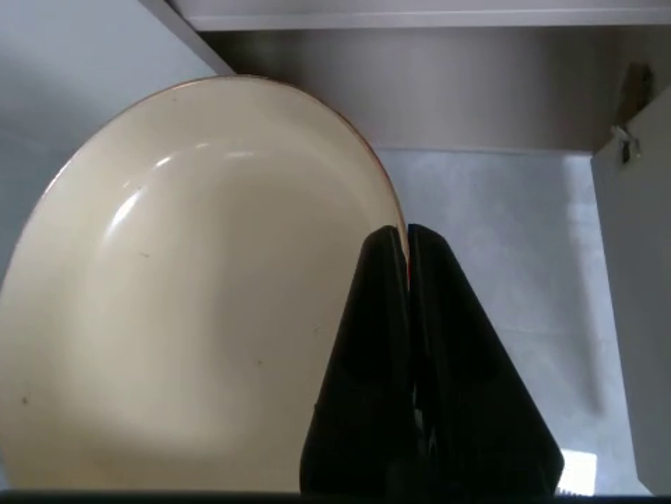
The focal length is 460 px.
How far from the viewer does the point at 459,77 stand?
56.9 centimetres

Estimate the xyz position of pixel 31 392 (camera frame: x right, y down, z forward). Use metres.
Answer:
(-0.099, 0.046, 0.158)

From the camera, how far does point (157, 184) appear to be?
18.2 cm

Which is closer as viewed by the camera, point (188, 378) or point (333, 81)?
point (188, 378)

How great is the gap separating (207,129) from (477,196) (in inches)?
22.74

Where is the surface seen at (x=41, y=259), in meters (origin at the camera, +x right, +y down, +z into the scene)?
(-0.102, 0.003, 0.169)

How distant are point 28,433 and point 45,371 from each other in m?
0.020

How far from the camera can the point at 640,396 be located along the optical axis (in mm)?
436

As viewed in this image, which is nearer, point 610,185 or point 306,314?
point 306,314

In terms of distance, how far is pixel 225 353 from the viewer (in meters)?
0.171

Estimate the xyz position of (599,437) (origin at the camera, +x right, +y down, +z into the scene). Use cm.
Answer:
(37.4, 26.3, 62.2)

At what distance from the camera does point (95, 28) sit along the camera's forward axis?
0.348 metres

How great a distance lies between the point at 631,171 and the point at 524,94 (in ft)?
0.646

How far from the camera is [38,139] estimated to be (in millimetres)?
689

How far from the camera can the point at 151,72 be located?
414 mm

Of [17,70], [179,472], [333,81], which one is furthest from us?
[333,81]

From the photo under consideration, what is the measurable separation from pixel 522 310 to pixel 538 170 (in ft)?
0.687

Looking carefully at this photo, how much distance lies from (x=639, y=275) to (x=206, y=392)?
15.73 inches

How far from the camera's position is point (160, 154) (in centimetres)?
18.0

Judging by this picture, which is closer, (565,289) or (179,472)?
(179,472)

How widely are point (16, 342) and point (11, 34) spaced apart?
311 millimetres

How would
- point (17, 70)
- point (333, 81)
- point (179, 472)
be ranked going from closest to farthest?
point (179, 472) → point (17, 70) → point (333, 81)

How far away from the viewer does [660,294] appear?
362mm
